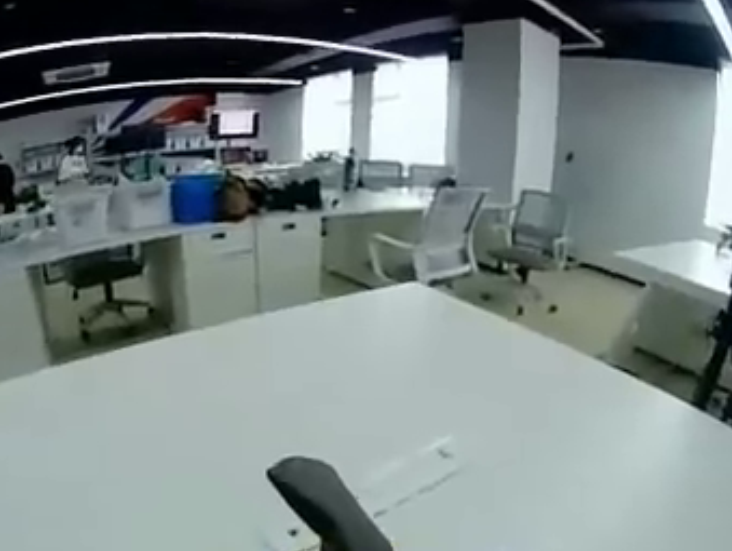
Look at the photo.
**Question:** Find the distance between the surface at (251, 225) and the camera. Measure in meters.
**Answer:** around 2.30 meters

**Question:** Okay, the surface at (20, 336) versus the surface at (482, 72): which one's closer to the camera?
**Answer:** the surface at (20, 336)

**Question:** Say the depth of the surface at (461, 480). Measure in meters.
**Answer:** around 0.50 meters

**Question:** Which is closer: the surface at (439, 534), the surface at (342, 457)?
**Answer:** the surface at (439, 534)

